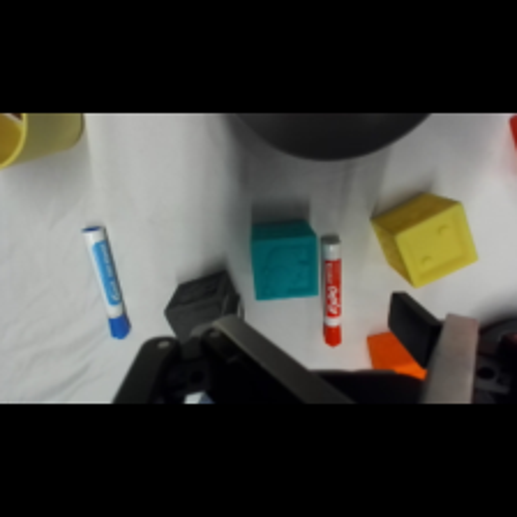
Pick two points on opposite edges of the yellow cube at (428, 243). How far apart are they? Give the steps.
Actual size ~ 7.5 cm
Opposite edges: (410, 200), (443, 276)
Apparent size = sqrt((443 - 410)**2 + (276 - 200)**2) = 83 px
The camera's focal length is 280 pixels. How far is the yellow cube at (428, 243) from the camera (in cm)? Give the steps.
Distance = focal length * actual size / apparent size = 280 * 7.5 / 83 = 25.3 cm
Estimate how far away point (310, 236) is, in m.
0.232
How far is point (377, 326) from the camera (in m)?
0.324
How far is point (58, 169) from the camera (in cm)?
25.4
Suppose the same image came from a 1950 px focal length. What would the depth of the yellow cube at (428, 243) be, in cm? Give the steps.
Distance = focal length * actual size / apparent size = 1950 * 7.5 / 83 = 176.2 cm
